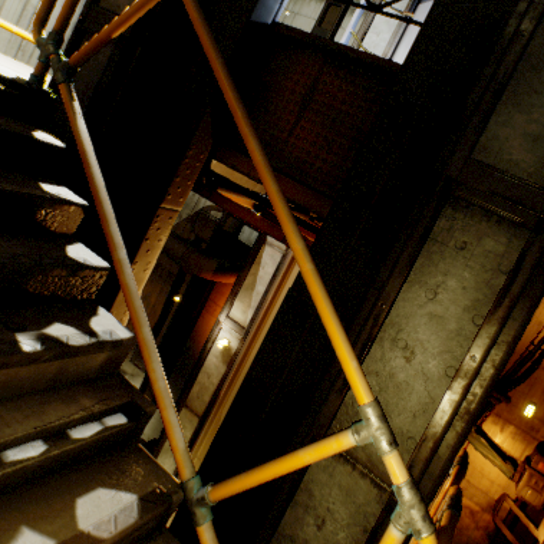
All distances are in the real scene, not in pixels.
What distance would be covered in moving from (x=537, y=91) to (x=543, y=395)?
722 centimetres

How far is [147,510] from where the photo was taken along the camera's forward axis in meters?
2.37

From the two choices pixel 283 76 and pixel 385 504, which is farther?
pixel 283 76

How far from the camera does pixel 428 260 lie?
2.27m

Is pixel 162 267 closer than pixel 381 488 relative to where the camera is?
No

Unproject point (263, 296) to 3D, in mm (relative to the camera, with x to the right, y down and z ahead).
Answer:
(-95, 336, 7296)

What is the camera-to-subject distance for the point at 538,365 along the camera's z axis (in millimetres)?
7673

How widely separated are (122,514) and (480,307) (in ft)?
6.22

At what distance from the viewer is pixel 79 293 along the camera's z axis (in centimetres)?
285

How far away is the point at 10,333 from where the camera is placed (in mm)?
2292

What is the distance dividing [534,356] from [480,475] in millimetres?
2314

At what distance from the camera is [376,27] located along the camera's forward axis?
256 inches

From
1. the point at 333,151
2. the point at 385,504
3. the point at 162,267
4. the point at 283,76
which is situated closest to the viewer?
the point at 385,504

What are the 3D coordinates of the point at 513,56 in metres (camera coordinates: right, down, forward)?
(1.18, -1.05, 2.02)

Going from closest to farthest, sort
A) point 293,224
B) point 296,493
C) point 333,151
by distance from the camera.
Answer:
point 293,224, point 296,493, point 333,151

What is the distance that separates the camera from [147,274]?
3852 mm

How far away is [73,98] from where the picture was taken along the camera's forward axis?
293cm

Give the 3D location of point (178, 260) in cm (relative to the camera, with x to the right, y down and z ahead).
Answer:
(-201, -32, 1051)

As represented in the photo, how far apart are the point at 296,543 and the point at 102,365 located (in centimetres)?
140

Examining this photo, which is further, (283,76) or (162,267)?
(162,267)

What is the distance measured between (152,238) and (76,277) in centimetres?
99

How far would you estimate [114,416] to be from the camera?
8.47ft

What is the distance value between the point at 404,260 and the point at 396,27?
551cm
